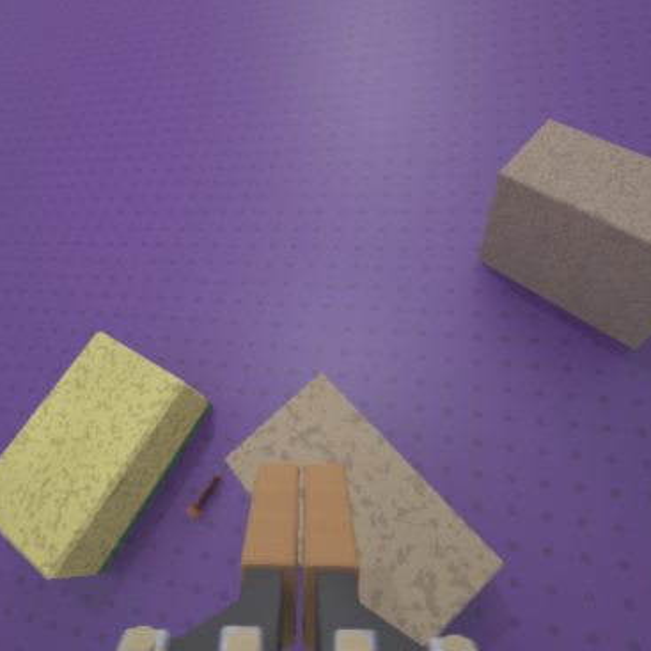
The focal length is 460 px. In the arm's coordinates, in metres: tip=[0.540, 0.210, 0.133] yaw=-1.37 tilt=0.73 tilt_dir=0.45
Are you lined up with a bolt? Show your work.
Bolt: at (203, 499)
Going straight down, the gripper lands at: (329, 509)
Gap right in the image ≈ -0.064 m
Gap up in the image ≈ 0.006 m
Image right, in the arm's axes = (cos(yaw), sin(yaw)) = (cos(-1.37), sin(-1.37)) = (0.199, -0.980)
Image up, in the arm's axes = (-sin(yaw), cos(yaw)) = (0.980, 0.199)
Move = gap right * image right + gap up * image up = -0.064 * (0.199, -0.980) + 0.006 * (0.980, 0.199) = (-0.007, 0.064) m
Target = tip + move = (0.540, 0.210) + (-0.007, 0.064) = (0.533, 0.274) m
Distance to move = sqrt((-0.007)^2 + 0.064^2) = 0.064 m
Lined up (within 0.02 m)? 0.064 >= 0.02, so no
